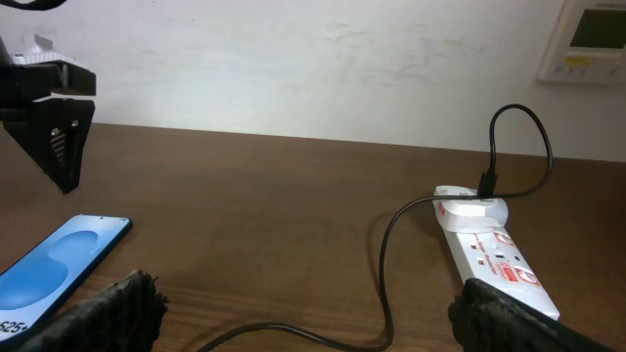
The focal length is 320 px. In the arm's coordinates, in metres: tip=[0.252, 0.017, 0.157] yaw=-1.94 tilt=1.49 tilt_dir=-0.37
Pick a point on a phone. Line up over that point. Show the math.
Phone: at (42, 279)
Spot straight below the gripper: below the picture
Offset right in the picture: about -0.245 m
Offset up in the picture: about 0.139 m
Picture right, in the arm's axes = (cos(yaw), sin(yaw)) = (cos(-1.94), sin(-1.94)) = (-0.361, -0.933)
Picture up, in the arm's axes = (-sin(yaw), cos(yaw)) = (0.933, -0.361)
Move = offset right * picture right + offset up * picture up = -0.245 * (-0.361, -0.933) + 0.139 * (0.933, -0.361) = (0.218, 0.178) m
Goal = tip + move = (0.252, 0.017) + (0.218, 0.178) = (0.470, 0.195) m
Length of the move = sqrt(0.218^2 + 0.178^2) = 0.281 m
Already lined up (within 0.02 m)? 0.281 >= 0.02, so no
